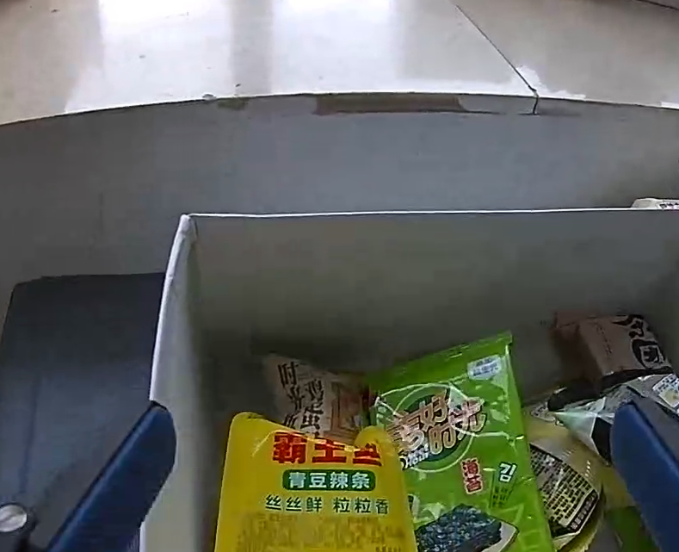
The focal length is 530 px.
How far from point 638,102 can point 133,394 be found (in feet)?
1.29

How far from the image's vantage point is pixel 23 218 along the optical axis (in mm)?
311

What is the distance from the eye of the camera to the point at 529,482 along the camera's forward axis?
0.644ft

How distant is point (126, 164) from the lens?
298mm

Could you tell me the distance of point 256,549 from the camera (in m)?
0.19

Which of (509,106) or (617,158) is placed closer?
(509,106)

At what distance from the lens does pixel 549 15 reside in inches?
17.06

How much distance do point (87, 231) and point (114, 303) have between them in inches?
2.10

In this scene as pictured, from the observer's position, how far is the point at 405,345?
30.4cm

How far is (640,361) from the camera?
28.1 cm

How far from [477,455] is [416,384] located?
0.05 meters

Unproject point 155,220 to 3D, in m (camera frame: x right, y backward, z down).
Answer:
(-0.122, -0.333, -0.035)

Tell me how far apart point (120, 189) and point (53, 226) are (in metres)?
0.06

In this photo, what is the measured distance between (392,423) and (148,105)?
21.5 centimetres

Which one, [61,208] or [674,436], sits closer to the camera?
[674,436]

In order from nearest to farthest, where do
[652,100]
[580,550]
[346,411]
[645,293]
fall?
[580,550]
[346,411]
[645,293]
[652,100]

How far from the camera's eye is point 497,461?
0.684 feet

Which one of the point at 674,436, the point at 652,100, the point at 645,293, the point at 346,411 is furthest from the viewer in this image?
the point at 652,100

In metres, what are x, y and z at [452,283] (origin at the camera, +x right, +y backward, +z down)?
(0.058, -0.270, 0.004)

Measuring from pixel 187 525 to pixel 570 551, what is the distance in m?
0.16

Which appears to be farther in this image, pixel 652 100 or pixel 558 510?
pixel 652 100

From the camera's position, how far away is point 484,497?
204 mm

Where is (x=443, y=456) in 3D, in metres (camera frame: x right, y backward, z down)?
(0.045, -0.224, 0.081)
